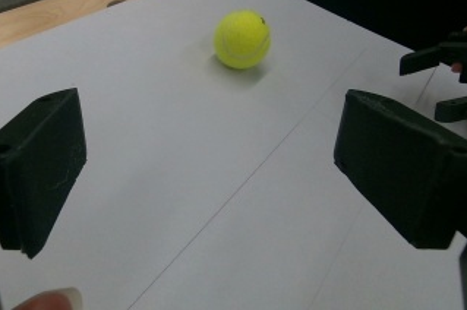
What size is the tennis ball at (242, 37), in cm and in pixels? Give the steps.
True size ≈ 6.2 cm
Edges: (242, 10), (242, 67)
Size in the image = 67 - 10 = 57 px
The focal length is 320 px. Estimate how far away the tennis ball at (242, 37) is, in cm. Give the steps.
Depth = focal length · true size / size in the image = 320 · 6.2 / 57 = 34.8 cm
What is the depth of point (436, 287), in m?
0.241
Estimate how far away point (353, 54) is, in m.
0.453
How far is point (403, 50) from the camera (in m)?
0.478
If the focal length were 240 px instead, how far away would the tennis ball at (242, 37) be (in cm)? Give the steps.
Depth = focal length · true size / size in the image = 240 · 6.2 / 57 = 26.1 cm
